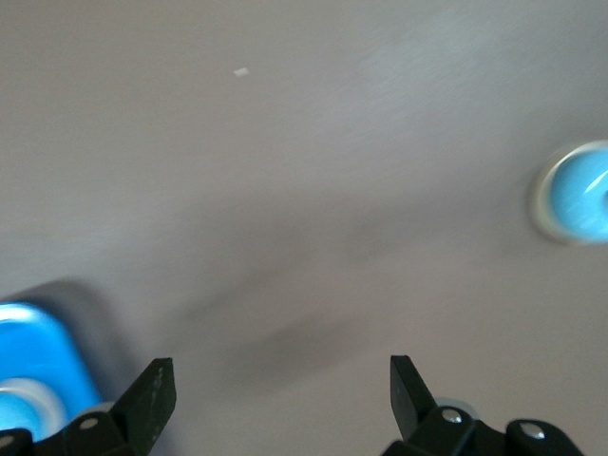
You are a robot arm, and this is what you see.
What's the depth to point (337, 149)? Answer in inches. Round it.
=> 10 inches.
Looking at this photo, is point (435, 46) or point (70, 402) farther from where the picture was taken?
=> Point (70, 402).
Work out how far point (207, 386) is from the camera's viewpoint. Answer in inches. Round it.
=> 11 inches.
